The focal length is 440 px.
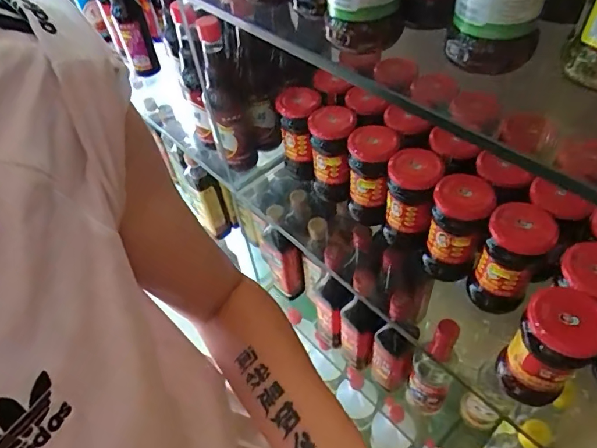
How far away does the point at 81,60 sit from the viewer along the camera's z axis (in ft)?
0.720

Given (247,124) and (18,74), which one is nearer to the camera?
(18,74)

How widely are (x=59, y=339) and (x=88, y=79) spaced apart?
5.13 inches

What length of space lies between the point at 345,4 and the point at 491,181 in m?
0.283

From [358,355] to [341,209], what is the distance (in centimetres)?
26.0

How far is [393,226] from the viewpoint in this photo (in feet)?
1.938

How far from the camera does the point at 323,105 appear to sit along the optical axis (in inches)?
25.70

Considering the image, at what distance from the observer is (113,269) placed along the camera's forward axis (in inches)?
9.71

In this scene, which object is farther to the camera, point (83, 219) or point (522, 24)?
point (522, 24)

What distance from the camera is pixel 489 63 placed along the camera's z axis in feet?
1.032

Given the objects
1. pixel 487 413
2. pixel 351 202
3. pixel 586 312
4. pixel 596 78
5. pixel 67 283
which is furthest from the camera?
pixel 487 413

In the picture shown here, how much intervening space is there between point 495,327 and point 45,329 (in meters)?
1.195

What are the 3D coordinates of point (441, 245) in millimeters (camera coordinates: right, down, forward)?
(172, 26, 535)

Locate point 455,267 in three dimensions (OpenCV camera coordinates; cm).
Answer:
(19.4, 5.4, 54.7)

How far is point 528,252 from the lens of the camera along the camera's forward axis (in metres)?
0.438

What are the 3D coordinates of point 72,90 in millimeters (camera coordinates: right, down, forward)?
(-112, -66, 221)

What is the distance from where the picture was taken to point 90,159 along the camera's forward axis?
0.771 feet

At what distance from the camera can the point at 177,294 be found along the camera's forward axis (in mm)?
387

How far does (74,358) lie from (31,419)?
0.031 metres

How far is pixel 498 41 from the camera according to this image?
30.5 centimetres

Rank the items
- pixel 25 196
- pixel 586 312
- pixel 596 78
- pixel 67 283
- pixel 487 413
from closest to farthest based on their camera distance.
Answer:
1. pixel 25 196
2. pixel 67 283
3. pixel 596 78
4. pixel 586 312
5. pixel 487 413

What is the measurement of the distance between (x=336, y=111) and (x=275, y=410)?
1.322 feet

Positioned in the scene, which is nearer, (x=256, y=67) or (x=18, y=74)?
(x=18, y=74)
